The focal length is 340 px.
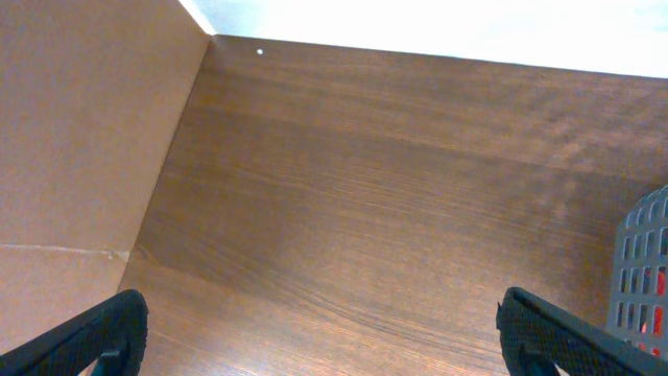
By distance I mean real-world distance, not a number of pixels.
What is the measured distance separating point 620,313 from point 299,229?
40.3cm

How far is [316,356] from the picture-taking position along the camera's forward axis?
0.46 meters

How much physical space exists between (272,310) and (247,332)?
0.05 meters

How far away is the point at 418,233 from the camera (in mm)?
474

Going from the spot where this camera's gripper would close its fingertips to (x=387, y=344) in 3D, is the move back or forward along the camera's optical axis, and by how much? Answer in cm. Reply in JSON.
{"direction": "forward", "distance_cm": 35.1}

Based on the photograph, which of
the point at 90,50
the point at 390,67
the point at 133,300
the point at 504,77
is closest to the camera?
the point at 133,300

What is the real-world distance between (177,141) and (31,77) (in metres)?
0.23

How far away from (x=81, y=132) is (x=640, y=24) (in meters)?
0.70

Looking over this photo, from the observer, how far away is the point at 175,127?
0.60 metres

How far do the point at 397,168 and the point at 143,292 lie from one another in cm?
44.4

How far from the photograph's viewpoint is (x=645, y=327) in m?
0.32

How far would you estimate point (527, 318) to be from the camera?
7.6 centimetres

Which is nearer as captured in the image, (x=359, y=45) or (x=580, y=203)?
(x=580, y=203)

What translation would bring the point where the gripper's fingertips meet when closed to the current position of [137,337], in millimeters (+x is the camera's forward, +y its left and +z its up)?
(-21, 43, 1)

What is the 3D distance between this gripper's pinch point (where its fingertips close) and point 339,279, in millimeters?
396

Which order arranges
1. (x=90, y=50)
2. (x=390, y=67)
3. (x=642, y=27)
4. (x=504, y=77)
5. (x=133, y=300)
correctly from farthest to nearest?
(x=390, y=67)
(x=504, y=77)
(x=90, y=50)
(x=642, y=27)
(x=133, y=300)

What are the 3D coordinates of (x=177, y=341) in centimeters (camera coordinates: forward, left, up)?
(50.5, 23.8, -22.8)

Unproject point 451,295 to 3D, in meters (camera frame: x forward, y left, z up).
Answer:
(0.445, -0.152, -0.140)

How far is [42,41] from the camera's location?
0.38 meters

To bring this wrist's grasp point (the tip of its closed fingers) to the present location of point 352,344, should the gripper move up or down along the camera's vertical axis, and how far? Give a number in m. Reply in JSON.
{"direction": "down", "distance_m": 0.175}

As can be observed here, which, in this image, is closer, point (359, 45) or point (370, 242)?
point (370, 242)

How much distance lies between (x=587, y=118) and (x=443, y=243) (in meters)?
0.27

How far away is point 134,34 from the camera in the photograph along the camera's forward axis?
19.28 inches

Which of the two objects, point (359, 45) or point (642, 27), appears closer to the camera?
point (642, 27)

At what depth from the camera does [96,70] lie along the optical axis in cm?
44.7

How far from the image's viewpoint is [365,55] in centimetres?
56.2

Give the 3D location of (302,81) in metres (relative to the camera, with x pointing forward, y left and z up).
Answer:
(0.575, 0.058, 0.181)
